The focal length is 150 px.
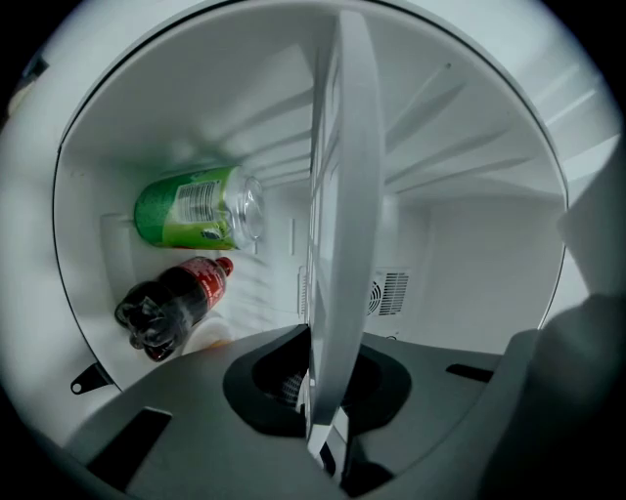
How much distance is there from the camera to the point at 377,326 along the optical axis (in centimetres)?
28.3

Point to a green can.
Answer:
[197,208]

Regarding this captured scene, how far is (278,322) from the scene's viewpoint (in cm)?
27.2

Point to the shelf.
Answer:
(342, 196)

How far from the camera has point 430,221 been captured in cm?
23.1

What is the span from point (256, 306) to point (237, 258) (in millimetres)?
100

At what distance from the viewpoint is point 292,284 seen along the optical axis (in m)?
0.255

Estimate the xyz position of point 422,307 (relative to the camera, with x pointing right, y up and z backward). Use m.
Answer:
(0.226, -0.115, -0.254)

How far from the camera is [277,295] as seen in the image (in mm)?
261

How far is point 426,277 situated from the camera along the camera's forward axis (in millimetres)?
247

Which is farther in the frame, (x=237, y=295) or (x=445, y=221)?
(x=237, y=295)

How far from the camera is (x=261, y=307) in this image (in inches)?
10.53

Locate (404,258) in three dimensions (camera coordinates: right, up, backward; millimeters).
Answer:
(172, -13, -250)

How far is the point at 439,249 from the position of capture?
219 mm

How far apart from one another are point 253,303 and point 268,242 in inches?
4.90

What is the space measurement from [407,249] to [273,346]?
0.269 metres

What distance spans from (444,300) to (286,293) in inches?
11.36

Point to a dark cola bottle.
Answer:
(171,304)
